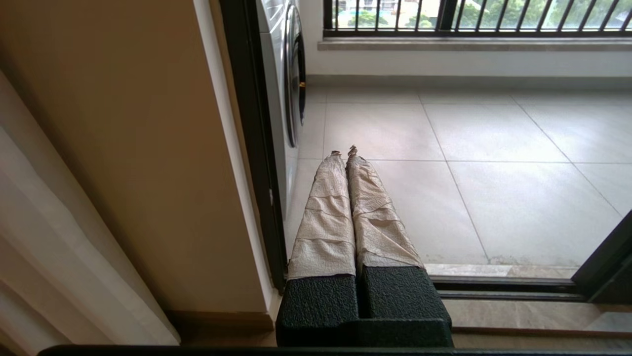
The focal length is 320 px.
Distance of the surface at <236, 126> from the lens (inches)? 29.0
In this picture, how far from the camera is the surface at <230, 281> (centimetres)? 106.4
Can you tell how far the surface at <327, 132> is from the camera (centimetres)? 226.1
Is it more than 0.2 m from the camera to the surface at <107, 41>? Yep
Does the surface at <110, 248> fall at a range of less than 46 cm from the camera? Nope
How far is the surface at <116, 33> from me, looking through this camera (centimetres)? 53.7
